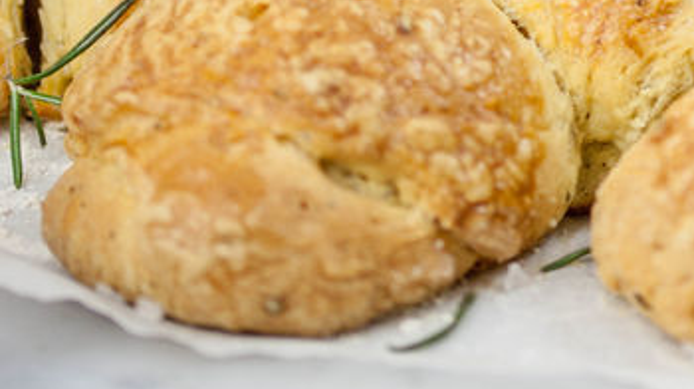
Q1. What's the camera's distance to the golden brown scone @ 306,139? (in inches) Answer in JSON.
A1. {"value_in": 22.4}

